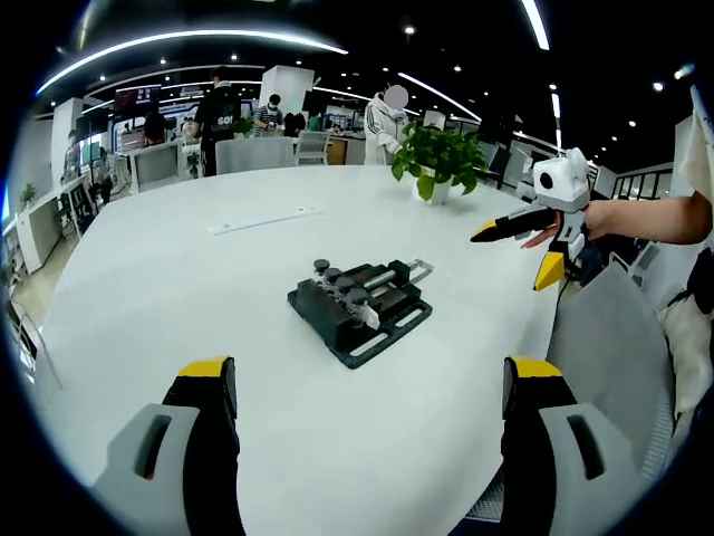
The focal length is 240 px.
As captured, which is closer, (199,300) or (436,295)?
(199,300)

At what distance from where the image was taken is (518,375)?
0.251 feet

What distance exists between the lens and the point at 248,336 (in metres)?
0.240

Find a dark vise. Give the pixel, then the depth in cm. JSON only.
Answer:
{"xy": [360, 309], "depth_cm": 24.3}

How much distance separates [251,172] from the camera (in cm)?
95.9

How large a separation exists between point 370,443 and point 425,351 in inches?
5.26

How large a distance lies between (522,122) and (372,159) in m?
5.139

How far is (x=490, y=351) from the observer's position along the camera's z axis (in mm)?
268

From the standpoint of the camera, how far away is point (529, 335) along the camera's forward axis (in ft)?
0.969

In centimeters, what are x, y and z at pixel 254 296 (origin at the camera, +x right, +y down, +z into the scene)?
(-15.5, 5.3, 30.0)

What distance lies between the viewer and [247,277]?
1.083 feet

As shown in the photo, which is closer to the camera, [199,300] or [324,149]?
[199,300]

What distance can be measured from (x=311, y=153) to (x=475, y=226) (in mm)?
3030

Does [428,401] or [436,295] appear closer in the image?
[428,401]

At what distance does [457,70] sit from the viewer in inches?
137.94

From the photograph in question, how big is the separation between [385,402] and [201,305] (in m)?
0.263

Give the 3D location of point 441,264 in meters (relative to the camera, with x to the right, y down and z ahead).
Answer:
(0.152, 0.011, 0.456)

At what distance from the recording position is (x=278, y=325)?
0.265m
